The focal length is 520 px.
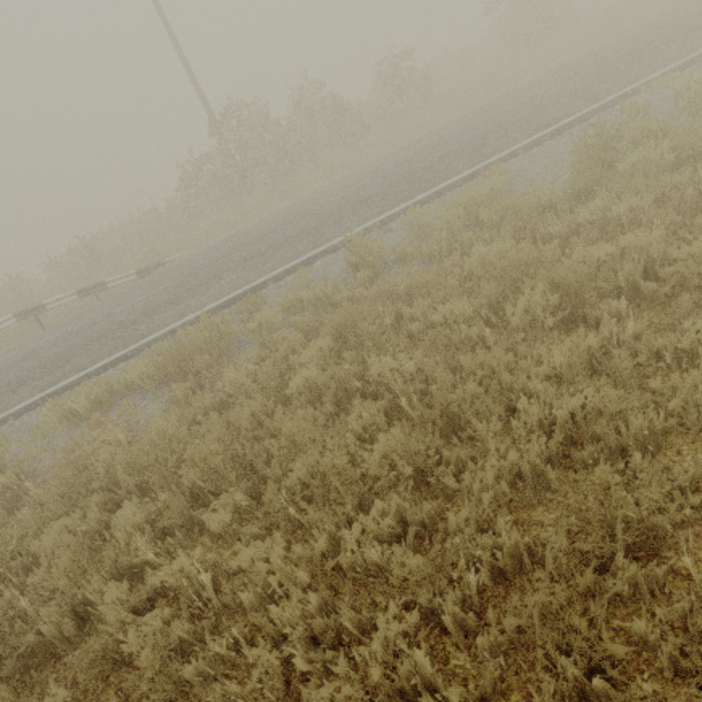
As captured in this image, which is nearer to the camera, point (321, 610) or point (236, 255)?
point (321, 610)

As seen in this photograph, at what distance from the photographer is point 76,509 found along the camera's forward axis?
5.55m

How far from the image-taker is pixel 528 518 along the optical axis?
3588 mm

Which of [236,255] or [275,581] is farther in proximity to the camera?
[236,255]

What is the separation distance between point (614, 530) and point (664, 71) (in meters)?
12.1

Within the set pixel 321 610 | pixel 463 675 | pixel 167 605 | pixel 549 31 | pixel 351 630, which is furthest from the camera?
pixel 549 31

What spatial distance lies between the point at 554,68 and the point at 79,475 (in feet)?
61.4

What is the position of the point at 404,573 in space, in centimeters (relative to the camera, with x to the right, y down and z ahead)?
(33, 140, 310)

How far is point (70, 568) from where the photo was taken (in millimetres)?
4414

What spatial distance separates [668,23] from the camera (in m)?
15.6

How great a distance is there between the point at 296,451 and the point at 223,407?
8.33 feet

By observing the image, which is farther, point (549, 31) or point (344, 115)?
point (549, 31)

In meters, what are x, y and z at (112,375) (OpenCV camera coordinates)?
(-4.57, 0.50, 9.83)

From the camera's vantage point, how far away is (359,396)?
5.52 m

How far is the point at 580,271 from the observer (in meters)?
5.26

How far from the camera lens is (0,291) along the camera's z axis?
22452mm

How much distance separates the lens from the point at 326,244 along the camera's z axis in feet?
36.3

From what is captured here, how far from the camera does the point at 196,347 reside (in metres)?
8.13

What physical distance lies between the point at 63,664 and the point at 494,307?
220 inches

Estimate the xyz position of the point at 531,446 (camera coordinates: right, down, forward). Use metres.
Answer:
(1.29, 0.69, 3.65)

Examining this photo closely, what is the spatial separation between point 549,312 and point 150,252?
55.7 feet

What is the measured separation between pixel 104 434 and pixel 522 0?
1028 inches

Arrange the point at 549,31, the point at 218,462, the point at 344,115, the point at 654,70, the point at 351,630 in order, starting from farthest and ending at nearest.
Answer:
1. the point at 549,31
2. the point at 344,115
3. the point at 654,70
4. the point at 218,462
5. the point at 351,630
